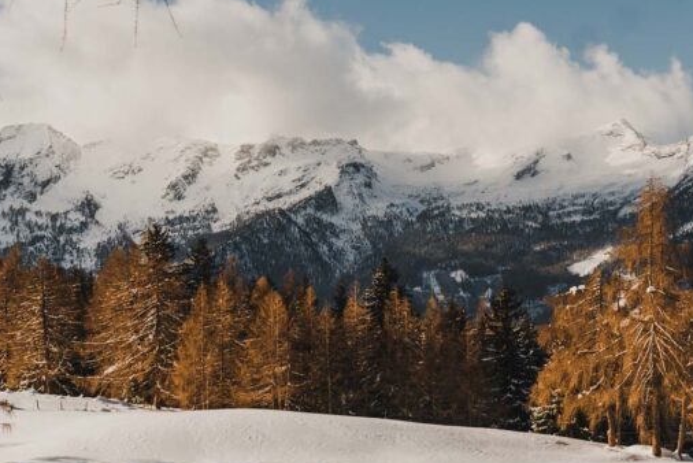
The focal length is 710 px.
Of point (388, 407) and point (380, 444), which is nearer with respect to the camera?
point (380, 444)

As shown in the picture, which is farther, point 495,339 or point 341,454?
point 495,339

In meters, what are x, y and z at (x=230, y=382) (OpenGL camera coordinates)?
(-5.61, -7.61, -37.55)

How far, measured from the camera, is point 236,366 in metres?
37.8

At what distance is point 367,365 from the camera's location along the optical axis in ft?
132

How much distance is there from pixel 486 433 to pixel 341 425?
16.6 ft

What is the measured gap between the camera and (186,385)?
36590 millimetres

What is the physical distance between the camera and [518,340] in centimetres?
4267

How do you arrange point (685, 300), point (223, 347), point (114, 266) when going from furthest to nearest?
1. point (114, 266)
2. point (223, 347)
3. point (685, 300)

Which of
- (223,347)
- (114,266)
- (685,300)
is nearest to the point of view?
(685,300)

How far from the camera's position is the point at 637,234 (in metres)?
21.4

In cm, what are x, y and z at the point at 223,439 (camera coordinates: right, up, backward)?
(-374, -656, -2369)

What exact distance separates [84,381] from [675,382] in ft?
108

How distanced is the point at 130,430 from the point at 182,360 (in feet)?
39.8

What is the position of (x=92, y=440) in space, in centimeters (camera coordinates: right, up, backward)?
(-794, -665, -2451)

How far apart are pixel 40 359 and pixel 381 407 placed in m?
18.5

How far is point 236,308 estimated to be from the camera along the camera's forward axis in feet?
132

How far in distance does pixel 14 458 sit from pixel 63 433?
230 cm

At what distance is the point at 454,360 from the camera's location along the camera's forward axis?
39.7 metres

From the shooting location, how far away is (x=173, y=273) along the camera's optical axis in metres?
38.2

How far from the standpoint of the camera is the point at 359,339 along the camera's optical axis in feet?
130

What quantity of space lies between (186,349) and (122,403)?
13.4 ft
